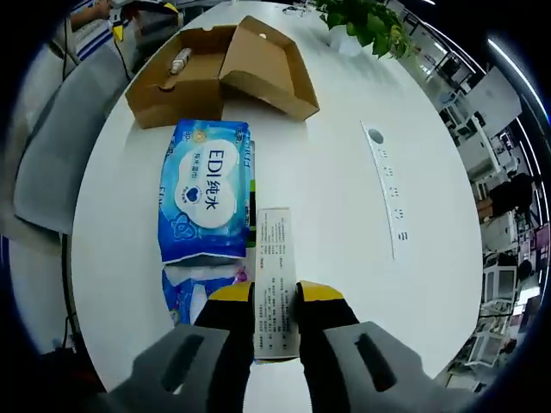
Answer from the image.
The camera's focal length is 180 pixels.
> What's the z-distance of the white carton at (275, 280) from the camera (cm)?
11.2
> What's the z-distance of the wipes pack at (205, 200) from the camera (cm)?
19.0
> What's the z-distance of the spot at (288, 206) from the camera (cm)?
24.3
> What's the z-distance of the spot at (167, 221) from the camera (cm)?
17.6
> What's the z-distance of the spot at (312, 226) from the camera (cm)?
24.0
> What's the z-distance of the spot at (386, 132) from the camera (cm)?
34.2
